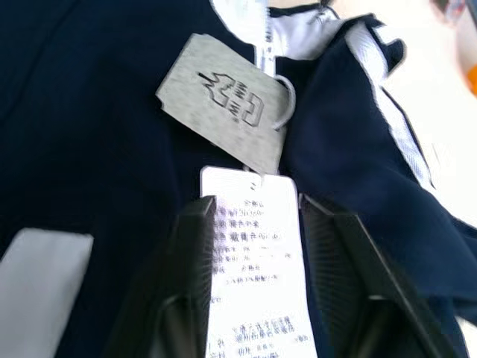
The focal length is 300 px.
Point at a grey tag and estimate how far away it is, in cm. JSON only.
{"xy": [212, 91], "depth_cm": 14.2}
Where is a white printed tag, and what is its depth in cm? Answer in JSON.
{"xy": [258, 318], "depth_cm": 11.3}
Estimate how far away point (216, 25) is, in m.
0.17
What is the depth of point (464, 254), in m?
0.15
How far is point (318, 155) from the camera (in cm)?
15.8
